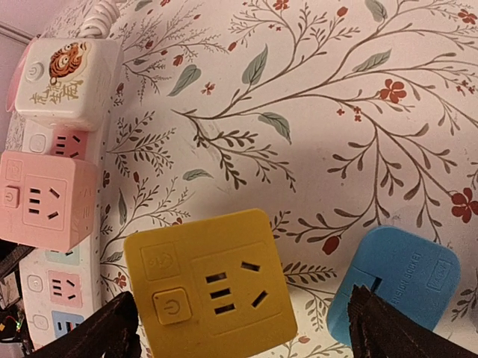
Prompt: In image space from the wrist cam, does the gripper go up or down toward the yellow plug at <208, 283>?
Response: Up

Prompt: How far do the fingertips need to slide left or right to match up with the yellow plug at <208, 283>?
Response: 0.013 m to the left

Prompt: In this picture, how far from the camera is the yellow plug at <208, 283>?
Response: ~0.089 m

